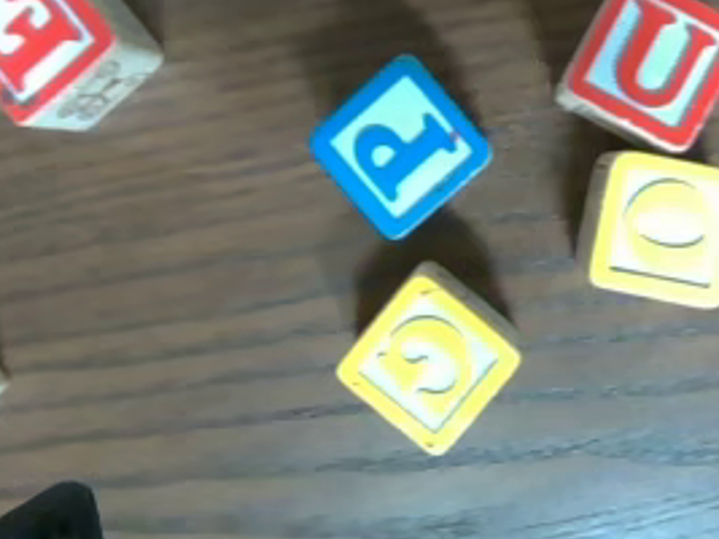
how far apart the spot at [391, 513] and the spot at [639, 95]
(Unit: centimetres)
About 12.3 cm.
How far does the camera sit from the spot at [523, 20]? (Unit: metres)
About 0.210 m.
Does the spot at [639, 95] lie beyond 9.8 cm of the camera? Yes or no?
Yes.
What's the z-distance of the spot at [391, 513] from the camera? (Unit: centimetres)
About 23.0 cm.
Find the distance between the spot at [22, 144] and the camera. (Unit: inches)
About 9.2 in.
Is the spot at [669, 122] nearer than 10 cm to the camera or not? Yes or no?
No.
